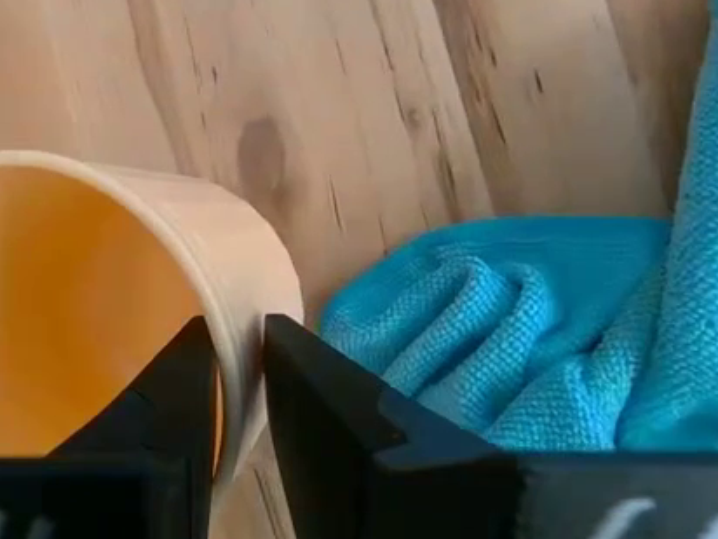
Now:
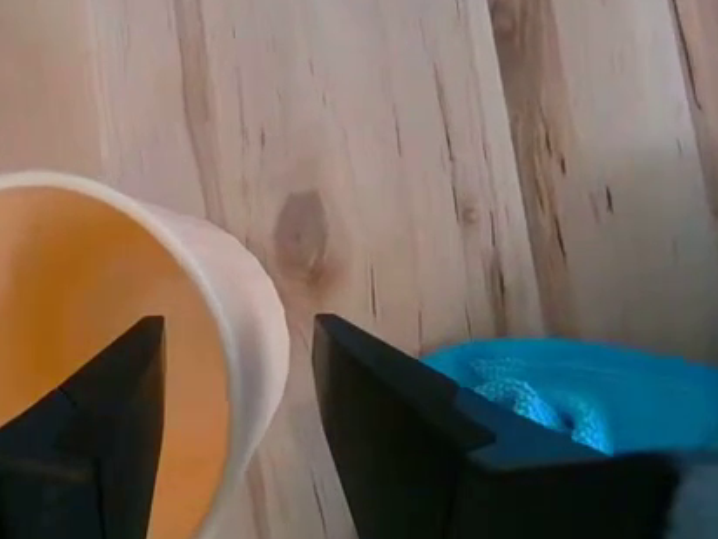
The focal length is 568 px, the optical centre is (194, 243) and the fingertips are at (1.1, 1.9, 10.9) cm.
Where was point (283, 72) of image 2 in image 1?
[225, 9]
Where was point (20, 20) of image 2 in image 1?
out of view
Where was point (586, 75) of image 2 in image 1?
out of view
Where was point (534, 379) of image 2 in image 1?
[485, 253]
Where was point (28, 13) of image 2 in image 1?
out of view
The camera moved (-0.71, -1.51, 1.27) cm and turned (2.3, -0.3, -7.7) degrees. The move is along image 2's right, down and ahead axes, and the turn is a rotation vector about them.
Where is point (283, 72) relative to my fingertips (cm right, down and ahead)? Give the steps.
In image 1: (225, 9)
Lens distortion: small
Corrected for the turn = (225, 9) rotated by (-2.3, 0.3, 7.7) degrees = (257, 41)
Parallax in y = 41 - 72 = -31 px
Pixels from centre = 41 - 243 = -202 px
Depth = (focal length * move down - pixels from centre * move ahead) / parallax = (568 * (-1.51) - (-202) * 1.27) / (-31) = (-857.68 - (-256.54)) / (-31) = -601.14 / (-31) = 19.4 cm
Right of the camera = (x - centre x) * depth / focal length = (283 - 194) * 19.4 / 568 = 3.0 cm
Down from the camera = (y - centre y) * depth / focal length = (72 - 243) * 19.4 / 568 = -5.8 cm
From the fingertips = (right, down, depth) - fingertips = (3.0, -5.8, 19.4) - (1.1, 1.9, 10.9) = (1.9, -7.7, 8.5) cm
Between the fingers? no
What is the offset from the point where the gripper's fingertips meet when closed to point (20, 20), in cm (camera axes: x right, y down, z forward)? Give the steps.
In image 1: out of view, so can't triangulate
Estimated depth: about 22.2 cm
Right of the camera = (x - centre x) * depth / focal length = (20 - 194) * 22.2 / 568 = -6.8 cm
Down from the camera = (y - centre y) * depth / focal length = (20 - 243) * 22.2 / 568 = -8.7 cm
From the fingertips = (right, down, depth) - fingertips = (-6.8, -8.7, 22.2) - (1.1, 1.9, 10.9) = (-7.9, -10.6, 11.3) cm
Between the fingers? no
